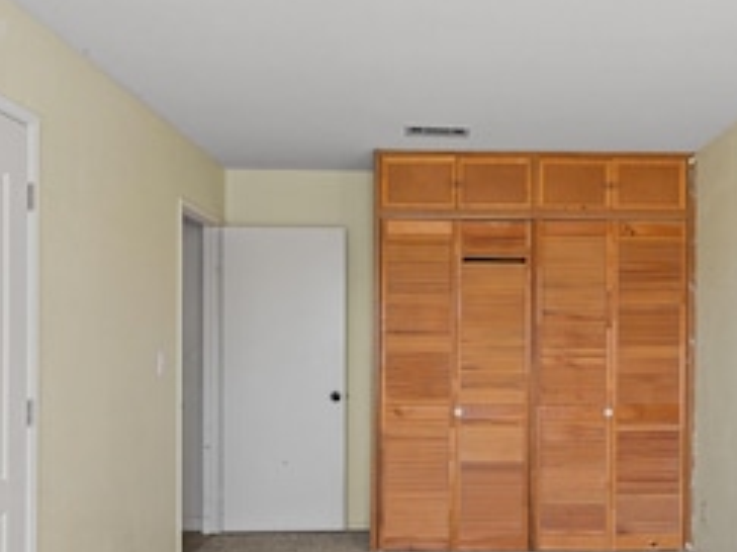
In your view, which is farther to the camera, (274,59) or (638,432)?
(638,432)

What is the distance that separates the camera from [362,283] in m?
5.75

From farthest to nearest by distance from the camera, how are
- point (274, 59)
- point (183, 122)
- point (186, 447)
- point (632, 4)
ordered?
point (186, 447) → point (183, 122) → point (274, 59) → point (632, 4)

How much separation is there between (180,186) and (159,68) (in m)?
1.20

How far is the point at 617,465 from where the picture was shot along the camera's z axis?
4.90 m

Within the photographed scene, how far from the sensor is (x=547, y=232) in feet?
16.5

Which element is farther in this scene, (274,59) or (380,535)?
(380,535)

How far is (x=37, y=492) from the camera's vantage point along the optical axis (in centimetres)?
316

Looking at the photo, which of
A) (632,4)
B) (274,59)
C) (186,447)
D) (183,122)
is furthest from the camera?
(186,447)

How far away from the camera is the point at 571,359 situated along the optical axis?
16.3ft

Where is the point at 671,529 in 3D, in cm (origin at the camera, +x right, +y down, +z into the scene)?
(178, 149, 483)

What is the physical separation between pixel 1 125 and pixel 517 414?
10.3 feet

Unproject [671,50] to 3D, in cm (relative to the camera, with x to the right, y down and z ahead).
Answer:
(116, -85, 324)

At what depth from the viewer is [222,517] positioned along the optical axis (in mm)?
5604

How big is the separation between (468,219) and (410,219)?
34 centimetres

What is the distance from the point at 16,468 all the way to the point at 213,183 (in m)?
2.79

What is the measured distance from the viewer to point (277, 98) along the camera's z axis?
13.4ft

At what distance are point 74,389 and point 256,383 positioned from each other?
220 cm

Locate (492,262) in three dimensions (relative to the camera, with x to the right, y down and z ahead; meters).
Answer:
(0.74, -0.07, 5.04)

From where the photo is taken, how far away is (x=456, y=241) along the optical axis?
16.6 ft

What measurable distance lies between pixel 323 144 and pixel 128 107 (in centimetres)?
118

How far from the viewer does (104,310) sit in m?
3.81

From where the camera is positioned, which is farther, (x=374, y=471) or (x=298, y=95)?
(x=374, y=471)
